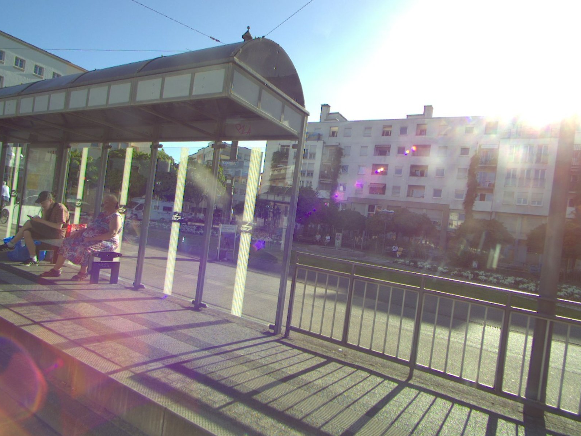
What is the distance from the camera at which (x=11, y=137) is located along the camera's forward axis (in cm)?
715

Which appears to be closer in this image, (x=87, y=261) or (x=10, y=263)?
(x=87, y=261)

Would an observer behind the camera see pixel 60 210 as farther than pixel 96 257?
Yes

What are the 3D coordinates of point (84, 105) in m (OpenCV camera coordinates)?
(-2.41, -1.26, 4.19)

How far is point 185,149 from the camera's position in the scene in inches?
206

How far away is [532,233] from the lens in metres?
38.5

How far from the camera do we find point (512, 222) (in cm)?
4496

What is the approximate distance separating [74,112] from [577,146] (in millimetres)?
5119

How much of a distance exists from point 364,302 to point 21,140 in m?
8.07

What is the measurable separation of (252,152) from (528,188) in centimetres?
4869

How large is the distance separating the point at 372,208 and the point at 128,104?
5665 cm

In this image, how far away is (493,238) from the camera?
28.4 meters

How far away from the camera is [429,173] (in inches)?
1972

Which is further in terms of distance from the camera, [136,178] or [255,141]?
[136,178]

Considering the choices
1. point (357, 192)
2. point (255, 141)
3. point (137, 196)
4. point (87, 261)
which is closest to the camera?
point (255, 141)

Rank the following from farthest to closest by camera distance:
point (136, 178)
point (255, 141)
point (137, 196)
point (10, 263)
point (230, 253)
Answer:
point (137, 196) → point (136, 178) → point (230, 253) → point (10, 263) → point (255, 141)

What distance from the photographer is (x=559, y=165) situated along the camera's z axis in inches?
117

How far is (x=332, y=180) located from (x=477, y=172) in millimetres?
20346

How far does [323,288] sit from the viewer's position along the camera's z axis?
9951 millimetres

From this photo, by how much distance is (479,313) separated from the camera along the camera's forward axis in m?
8.93

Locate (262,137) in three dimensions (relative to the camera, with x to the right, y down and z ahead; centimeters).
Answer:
(-35, -98, 458)

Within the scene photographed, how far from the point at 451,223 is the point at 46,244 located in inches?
1973

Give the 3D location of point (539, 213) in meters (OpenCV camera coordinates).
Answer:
(29.45, -0.51, 42.75)
